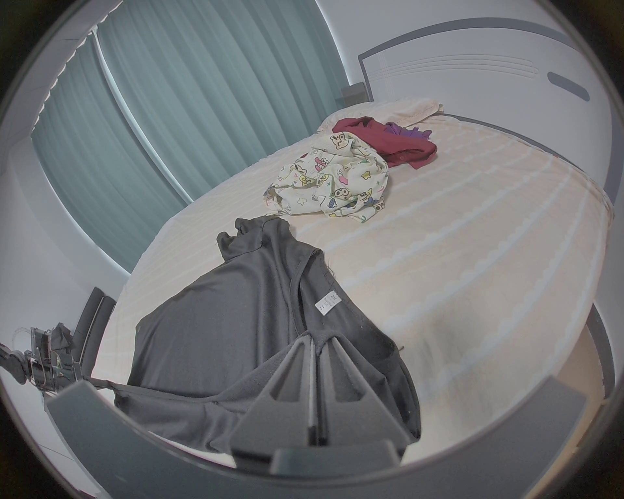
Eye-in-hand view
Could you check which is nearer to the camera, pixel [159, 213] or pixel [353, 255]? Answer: Pixel [353, 255].
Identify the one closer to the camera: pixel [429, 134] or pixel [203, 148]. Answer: Pixel [429, 134].
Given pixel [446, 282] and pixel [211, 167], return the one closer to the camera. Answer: Pixel [446, 282].
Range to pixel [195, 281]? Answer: About 35.7 cm.
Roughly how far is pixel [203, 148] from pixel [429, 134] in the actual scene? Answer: About 157.4 cm.
